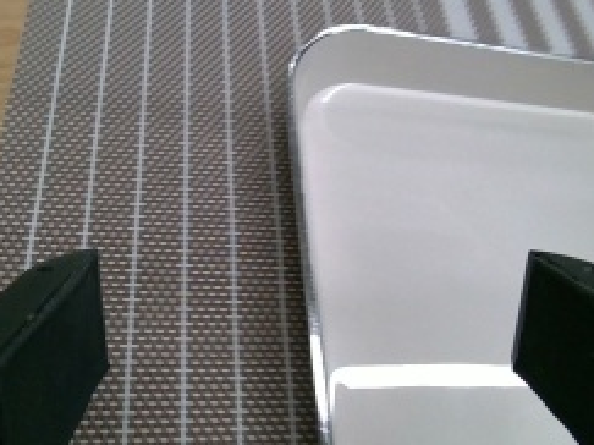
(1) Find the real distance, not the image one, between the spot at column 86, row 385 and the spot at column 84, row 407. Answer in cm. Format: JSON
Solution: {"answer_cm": 0.3}
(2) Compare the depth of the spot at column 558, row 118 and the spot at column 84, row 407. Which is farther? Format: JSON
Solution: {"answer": "spot at column 558, row 118"}
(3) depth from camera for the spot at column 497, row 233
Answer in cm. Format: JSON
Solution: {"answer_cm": 16.8}
